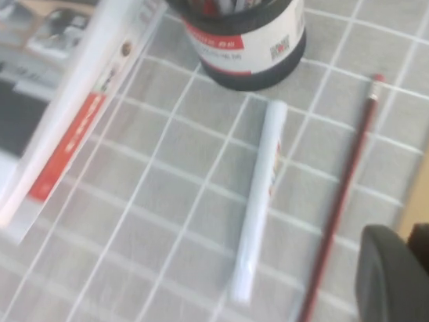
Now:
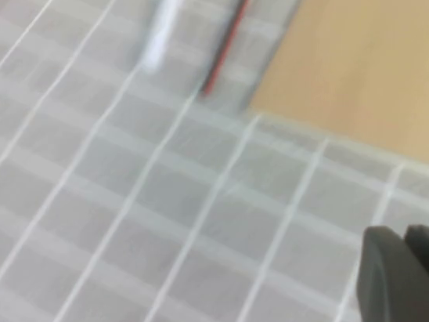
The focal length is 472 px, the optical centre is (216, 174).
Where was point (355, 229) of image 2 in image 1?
out of view
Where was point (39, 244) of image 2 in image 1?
out of view
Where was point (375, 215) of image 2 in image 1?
out of view
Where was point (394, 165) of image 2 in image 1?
out of view
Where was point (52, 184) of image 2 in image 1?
out of view
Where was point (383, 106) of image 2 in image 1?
out of view
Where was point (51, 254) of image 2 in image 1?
out of view
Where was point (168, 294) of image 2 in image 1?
out of view
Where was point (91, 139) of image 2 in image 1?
out of view
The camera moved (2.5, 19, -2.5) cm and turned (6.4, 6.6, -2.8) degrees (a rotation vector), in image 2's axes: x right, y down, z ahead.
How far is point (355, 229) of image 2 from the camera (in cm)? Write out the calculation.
In image 1: out of view, so can't triangulate
Depth by eye ~ 28.5 cm
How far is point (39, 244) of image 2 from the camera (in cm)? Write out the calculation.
In image 1: out of view, so can't triangulate
Depth by eye ~ 30.0 cm
